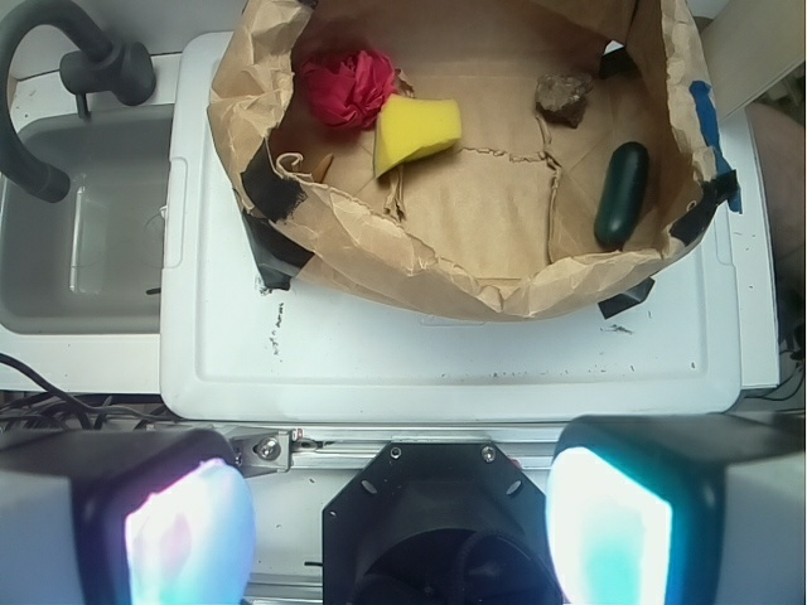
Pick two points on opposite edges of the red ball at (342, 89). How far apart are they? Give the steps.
Physical size ≈ 6.3 cm
Edges: (300, 89), (396, 89)
Size in pixels = 396 - 300 = 96 px
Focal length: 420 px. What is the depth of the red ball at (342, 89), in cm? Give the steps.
Distance from the camera = focal length × physical size / size in pixels = 420 × 6.3 / 96 = 27.6 cm
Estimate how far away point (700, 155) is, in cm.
17.0
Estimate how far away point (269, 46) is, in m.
0.200
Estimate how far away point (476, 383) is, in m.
0.281
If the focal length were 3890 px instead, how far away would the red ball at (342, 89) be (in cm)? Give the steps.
Distance from the camera = focal length × physical size / size in pixels = 3890 × 6.3 / 96 = 255.3 cm
